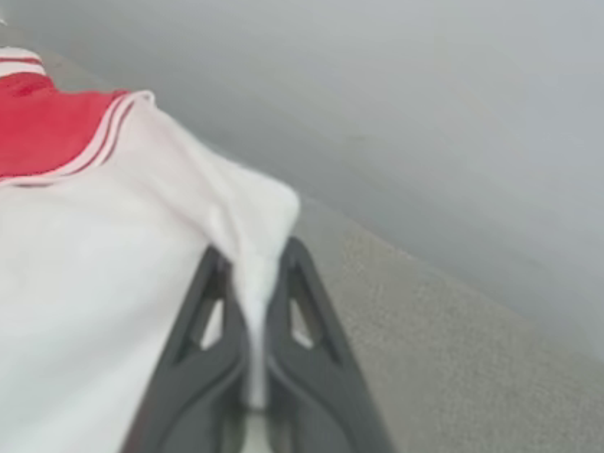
1. Which is closer to where the photo was taken from, pixel (62, 42) or pixel (398, 342)? Tell me briefly.
Pixel (398, 342) is the nearer one.
2. Which is closer to where the photo was taken from, pixel (587, 185) or pixel (495, 3)? Tell me briefly.
Pixel (495, 3) is the nearer one.
3. Which is closer to where the photo was taken from, pixel (395, 387) or pixel (284, 67)? Tell me briefly.
Pixel (395, 387) is the nearer one.
